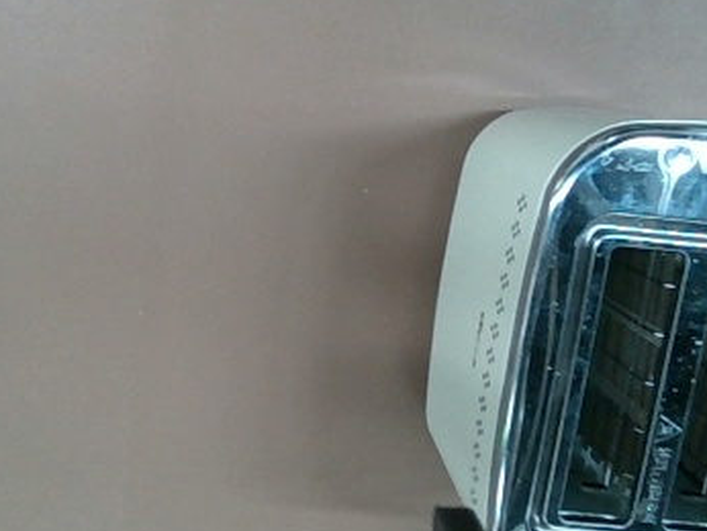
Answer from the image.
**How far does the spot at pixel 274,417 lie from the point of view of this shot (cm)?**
56.7cm or so.

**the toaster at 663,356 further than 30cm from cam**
yes

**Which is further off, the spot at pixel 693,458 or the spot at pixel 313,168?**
My answer is the spot at pixel 313,168.

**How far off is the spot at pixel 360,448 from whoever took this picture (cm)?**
57.9cm, roughly.

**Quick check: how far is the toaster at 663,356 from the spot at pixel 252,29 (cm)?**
I'd say 30.6cm.

